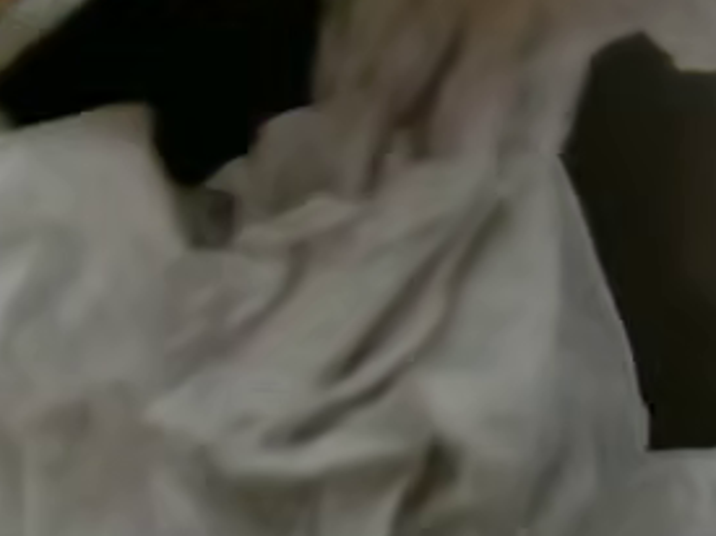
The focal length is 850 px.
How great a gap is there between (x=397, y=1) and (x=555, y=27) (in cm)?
1.7

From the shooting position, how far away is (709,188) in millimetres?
102

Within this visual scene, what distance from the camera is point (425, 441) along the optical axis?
89mm

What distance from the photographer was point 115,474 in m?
0.09

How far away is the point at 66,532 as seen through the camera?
0.09m

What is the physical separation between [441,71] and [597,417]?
0.04 m

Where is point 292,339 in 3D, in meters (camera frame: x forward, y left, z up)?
(0.090, 0.007, -0.008)

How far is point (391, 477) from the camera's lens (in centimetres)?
8.9

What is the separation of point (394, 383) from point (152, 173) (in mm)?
34

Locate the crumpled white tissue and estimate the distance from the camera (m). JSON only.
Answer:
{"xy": [360, 383], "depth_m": 0.090}

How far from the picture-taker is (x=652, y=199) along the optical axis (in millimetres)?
102

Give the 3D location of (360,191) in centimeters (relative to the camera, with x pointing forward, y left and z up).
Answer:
(9.3, 0.0, 0.8)

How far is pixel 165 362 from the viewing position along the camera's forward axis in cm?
9.1

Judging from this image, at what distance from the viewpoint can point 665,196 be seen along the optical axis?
0.336 feet
